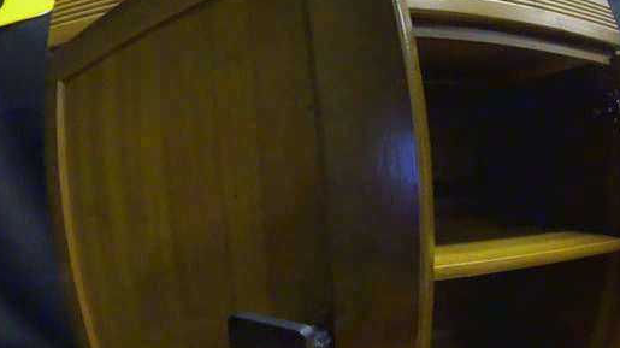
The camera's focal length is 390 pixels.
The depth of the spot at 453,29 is 30.3 centimeters.
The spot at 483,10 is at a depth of 29.3 centimeters.
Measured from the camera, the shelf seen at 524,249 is 33.2 centimeters away.
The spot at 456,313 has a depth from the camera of 66.2 centimeters.
